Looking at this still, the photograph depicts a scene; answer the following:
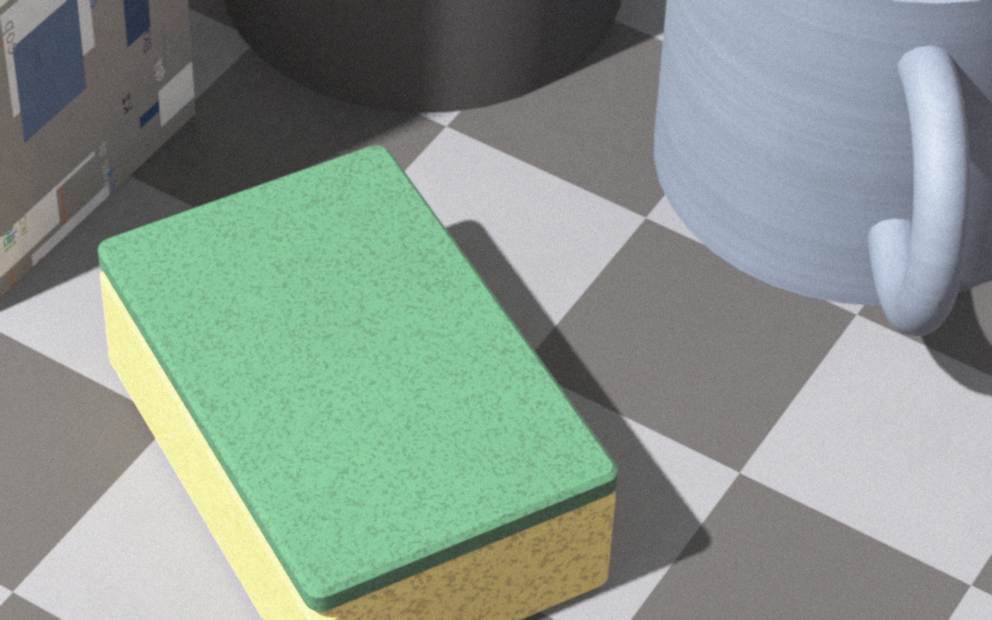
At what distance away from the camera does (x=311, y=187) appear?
543mm

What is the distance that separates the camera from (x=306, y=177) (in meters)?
0.544

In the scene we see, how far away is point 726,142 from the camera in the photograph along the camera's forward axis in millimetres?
557

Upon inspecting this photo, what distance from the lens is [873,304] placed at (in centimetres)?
57.1

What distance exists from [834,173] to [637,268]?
50mm

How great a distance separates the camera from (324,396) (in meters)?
0.508

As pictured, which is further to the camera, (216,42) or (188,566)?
(216,42)

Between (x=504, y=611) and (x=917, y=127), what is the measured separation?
0.366 ft

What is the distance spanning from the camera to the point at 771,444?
21.51 inches

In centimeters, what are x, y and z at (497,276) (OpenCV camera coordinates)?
(0.0, -0.7, 57.3)

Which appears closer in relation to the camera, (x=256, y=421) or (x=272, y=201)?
(x=256, y=421)

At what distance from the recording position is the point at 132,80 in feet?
1.879

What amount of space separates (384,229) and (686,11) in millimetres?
72

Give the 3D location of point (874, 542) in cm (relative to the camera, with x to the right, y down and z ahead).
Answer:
(6.9, 4.2, 53.1)

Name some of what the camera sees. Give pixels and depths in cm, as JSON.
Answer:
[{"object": "sponge", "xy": [356, 404], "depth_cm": 50.7}]

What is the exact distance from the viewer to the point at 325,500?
492 millimetres

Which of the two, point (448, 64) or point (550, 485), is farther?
point (448, 64)

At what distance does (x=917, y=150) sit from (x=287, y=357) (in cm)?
11.7
